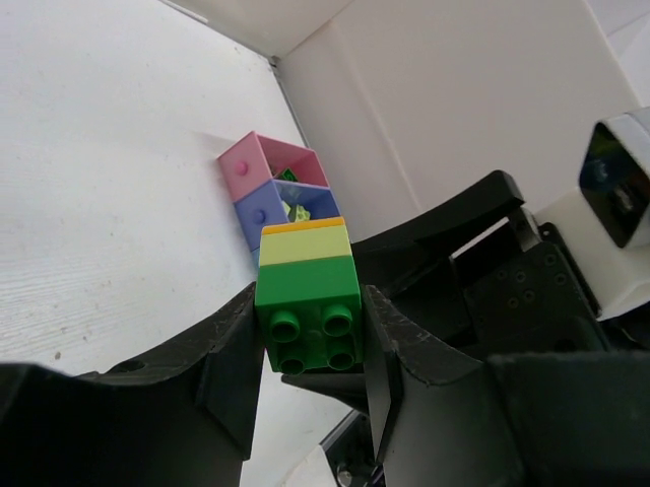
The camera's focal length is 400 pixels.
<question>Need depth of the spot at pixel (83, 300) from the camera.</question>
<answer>The estimated depth of the spot at pixel (83, 300) from the camera is 34 cm.</answer>
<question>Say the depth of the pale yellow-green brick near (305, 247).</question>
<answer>The depth of the pale yellow-green brick near (305, 247) is 14 cm.</answer>
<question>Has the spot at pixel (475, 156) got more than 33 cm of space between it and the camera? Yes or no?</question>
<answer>yes</answer>
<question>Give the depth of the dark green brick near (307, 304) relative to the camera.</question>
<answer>The estimated depth of the dark green brick near (307, 304) from the camera is 12 cm.</answer>
